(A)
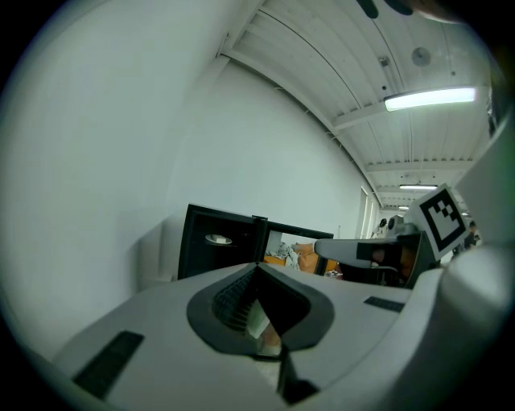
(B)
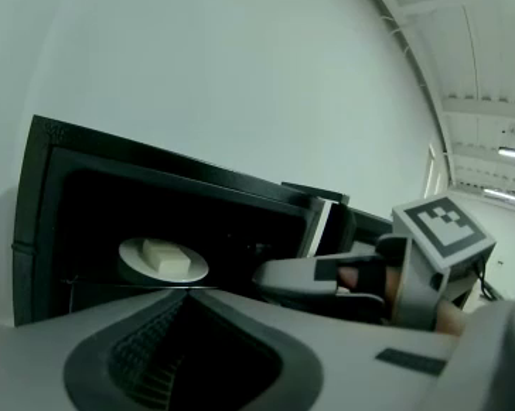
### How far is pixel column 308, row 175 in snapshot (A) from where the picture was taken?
1.54 metres

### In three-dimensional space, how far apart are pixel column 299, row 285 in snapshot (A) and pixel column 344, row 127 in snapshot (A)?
2.43 metres

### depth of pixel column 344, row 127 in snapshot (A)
1.54 metres

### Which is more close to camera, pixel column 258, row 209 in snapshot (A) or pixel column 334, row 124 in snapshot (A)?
pixel column 258, row 209 in snapshot (A)

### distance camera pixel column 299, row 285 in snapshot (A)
0.07 metres

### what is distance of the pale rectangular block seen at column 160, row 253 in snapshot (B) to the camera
0.30 metres

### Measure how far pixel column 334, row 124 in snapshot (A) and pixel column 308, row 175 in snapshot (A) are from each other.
1.13 metres

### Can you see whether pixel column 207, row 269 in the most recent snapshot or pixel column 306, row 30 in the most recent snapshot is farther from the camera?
pixel column 306, row 30 in the most recent snapshot

